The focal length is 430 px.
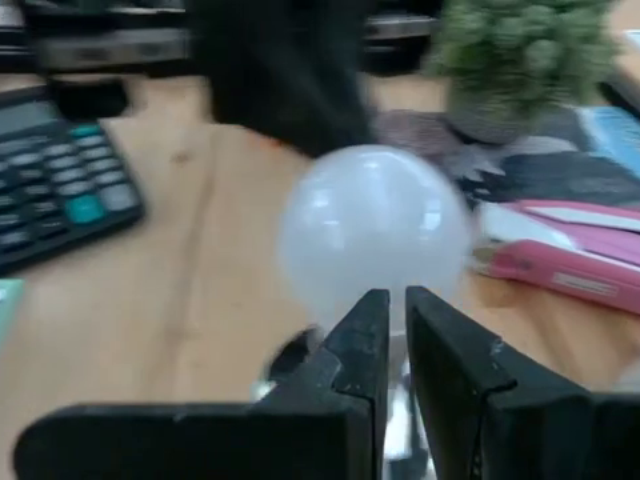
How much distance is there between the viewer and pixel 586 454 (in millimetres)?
37

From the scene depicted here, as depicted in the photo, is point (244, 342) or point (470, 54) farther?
point (470, 54)

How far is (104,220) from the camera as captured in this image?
0.990ft

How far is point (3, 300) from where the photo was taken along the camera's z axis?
0.869 feet

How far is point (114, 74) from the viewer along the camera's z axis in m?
0.17

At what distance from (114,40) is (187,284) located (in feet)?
0.51

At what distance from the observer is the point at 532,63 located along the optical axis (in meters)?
0.28

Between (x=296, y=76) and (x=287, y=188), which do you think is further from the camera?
(x=287, y=188)

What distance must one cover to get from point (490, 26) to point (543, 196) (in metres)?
0.13

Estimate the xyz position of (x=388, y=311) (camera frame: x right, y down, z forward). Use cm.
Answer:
(1.6, 1.7, 10.1)

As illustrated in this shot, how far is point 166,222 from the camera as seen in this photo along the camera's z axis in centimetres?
32.0

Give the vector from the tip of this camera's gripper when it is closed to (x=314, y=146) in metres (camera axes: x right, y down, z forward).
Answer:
(-0.022, -0.053, 0.055)

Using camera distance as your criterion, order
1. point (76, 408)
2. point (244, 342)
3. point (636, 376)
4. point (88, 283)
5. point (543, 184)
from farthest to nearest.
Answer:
point (543, 184), point (88, 283), point (244, 342), point (636, 376), point (76, 408)

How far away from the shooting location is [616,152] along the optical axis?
0.37 m

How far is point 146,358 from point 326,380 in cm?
21.3

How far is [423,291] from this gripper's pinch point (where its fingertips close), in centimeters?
1.1

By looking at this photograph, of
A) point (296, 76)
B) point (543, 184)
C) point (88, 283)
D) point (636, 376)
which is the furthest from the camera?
point (543, 184)

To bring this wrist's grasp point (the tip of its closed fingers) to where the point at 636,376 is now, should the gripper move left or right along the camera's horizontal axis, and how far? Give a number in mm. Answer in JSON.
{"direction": "right", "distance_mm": 134}

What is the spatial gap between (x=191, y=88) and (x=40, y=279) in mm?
251

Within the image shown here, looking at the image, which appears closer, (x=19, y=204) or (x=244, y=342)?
(x=244, y=342)

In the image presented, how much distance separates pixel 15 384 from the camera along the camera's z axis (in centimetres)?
23.7

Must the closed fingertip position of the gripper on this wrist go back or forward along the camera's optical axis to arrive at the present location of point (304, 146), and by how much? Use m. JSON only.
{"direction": "forward", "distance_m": 0.060}

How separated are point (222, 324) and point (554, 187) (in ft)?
0.90

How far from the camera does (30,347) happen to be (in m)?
0.25

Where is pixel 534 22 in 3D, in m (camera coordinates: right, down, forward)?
(0.141, -0.144, 0.273)

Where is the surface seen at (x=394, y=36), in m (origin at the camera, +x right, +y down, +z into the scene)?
(0.037, -0.101, 0.212)

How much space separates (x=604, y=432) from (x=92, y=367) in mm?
260
